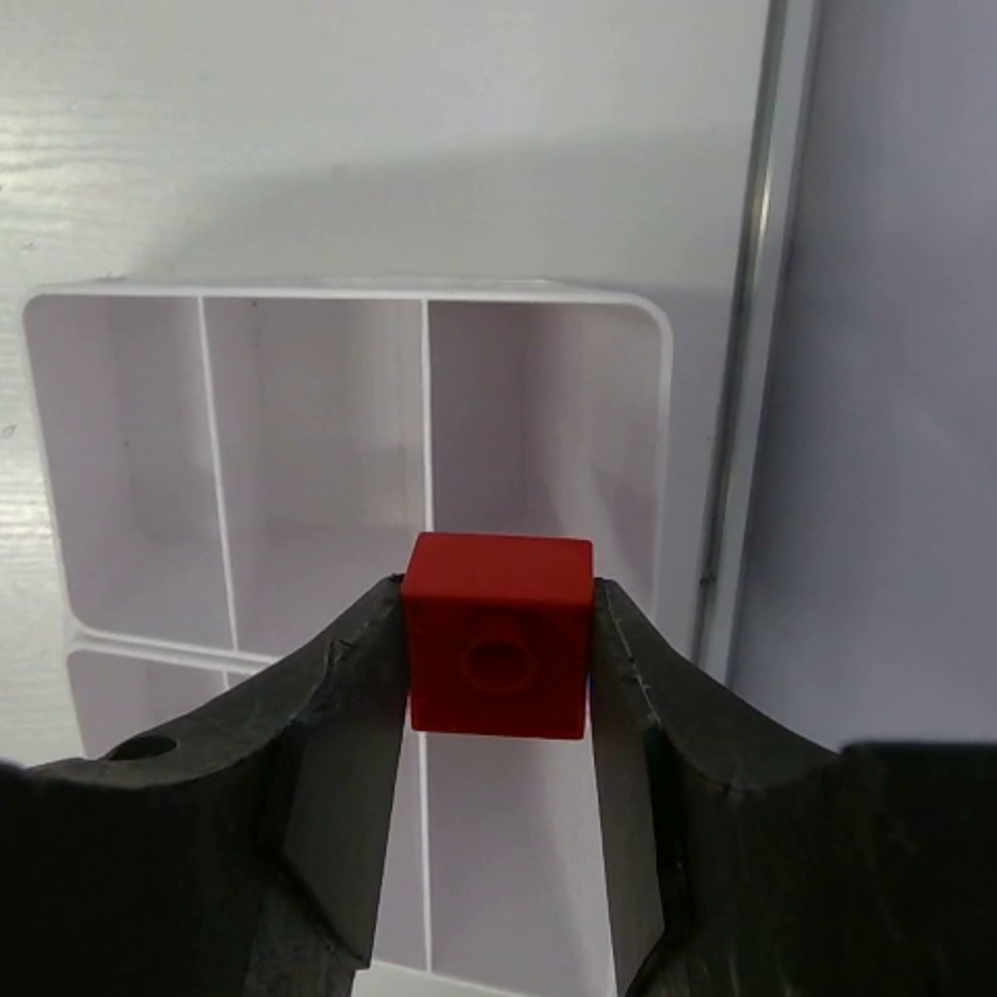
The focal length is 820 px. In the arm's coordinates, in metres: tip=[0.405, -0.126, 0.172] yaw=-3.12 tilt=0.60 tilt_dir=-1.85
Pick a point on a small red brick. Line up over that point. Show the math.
Small red brick: pixel (495, 636)
Spot straight below the gripper: (498, 595)
Gap right in the image ≈ -0.003 m
Gap up in the image ≈ 0.000 m
Image right, in the arm's axes = (cos(yaw), sin(yaw)) = (cos(-3.12), sin(-3.12)) = (-1.000, -0.022)
Image up, in the arm's axes = (-sin(yaw), cos(yaw)) = (0.022, -1.000)
Move = gap right × image right + gap up × image up = -0.003 × (-1.000, -0.022) + 0.000 × (0.022, -1.000) = (0.003, 0.000) m
New position = tip + move = (0.405, -0.126) + (0.003, 0.000) = (0.408, -0.126) m
Distance to move = √(0.003² + 0.000²) = 0.003 m
Lined up already (within 0.02 m)? 0.003 < 0.02, so yes
